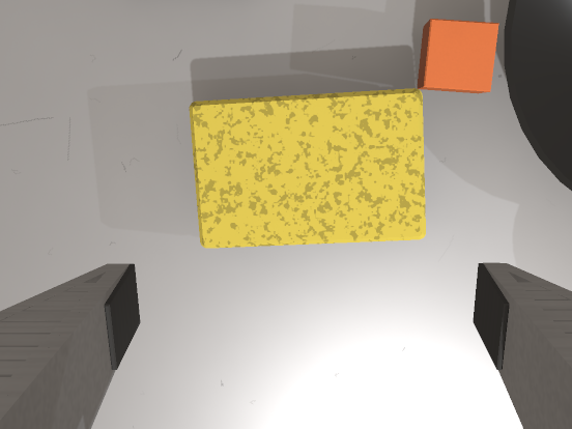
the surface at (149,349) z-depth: 0.335 metres
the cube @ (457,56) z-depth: 0.272 metres
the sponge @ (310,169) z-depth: 0.288 metres
